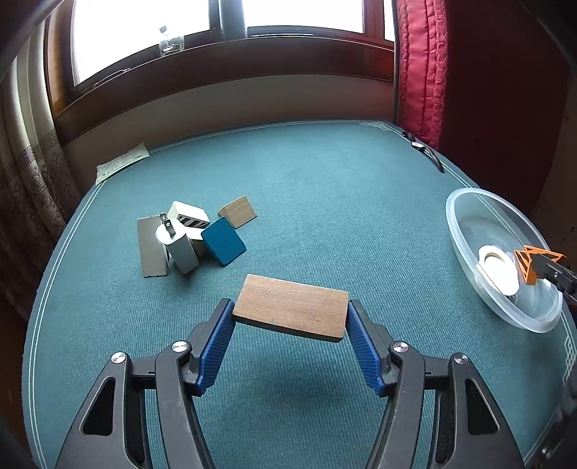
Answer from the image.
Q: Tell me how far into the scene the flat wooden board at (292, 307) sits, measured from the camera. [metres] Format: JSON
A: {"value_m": 0.112}
